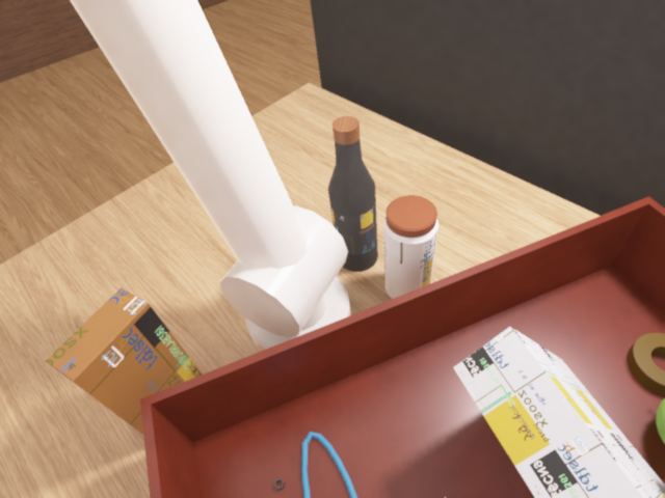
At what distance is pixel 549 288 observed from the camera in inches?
22.77

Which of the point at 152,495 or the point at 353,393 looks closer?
the point at 152,495

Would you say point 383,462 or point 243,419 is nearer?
point 383,462

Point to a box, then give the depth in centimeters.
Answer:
[124, 357], 42.1 centimeters

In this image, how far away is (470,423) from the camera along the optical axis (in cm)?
48.8

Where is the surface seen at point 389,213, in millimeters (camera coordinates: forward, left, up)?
(504, -64, 41)

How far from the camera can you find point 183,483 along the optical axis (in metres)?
0.43

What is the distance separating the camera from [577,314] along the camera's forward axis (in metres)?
0.56

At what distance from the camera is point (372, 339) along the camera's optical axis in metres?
0.49

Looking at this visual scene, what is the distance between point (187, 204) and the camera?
0.78m

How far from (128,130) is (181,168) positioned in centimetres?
192.8

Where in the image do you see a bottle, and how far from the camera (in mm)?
[353, 197], 534 mm

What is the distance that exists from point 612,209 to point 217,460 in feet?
2.20

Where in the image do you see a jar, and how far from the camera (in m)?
(409, 244), 0.498 m

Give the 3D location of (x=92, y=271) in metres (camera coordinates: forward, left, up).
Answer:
(0.697, 0.377, -0.035)

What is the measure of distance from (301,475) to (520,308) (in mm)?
337

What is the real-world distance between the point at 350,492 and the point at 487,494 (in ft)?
0.45

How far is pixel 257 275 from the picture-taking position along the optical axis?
0.45 meters

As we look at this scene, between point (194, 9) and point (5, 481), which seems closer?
point (194, 9)

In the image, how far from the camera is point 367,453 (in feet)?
1.57
